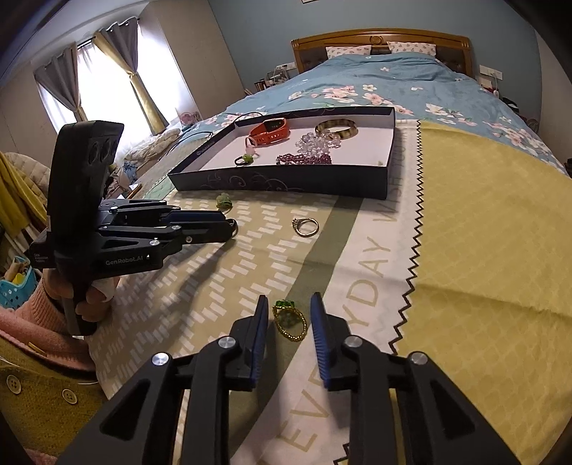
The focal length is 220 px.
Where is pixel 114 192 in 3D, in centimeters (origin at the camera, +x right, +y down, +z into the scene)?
(-161.9, -52.3, 154.5)

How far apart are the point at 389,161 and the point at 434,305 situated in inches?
4.74

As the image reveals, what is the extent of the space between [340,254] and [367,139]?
18.8 cm

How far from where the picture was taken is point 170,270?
0.188 metres

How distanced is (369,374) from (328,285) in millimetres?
77

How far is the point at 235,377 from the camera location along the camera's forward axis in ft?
0.215

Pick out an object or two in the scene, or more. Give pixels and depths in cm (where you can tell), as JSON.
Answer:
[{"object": "yellow cloth", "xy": [483, 233]}, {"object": "green stone", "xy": [290, 322], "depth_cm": 12.6}]

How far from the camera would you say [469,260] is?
0.364 feet

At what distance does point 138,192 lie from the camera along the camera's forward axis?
0.386 m

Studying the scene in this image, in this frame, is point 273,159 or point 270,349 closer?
point 270,349

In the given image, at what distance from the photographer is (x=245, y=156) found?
0.278 metres

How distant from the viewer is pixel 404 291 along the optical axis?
115mm

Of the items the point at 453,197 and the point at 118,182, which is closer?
the point at 453,197

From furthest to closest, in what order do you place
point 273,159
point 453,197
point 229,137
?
point 229,137, point 273,159, point 453,197

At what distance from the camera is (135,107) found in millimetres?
1673

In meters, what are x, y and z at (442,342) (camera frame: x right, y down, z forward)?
(0.083, 0.051, 0.089)

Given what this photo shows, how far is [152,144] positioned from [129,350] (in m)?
2.349

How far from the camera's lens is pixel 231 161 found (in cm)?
30.8
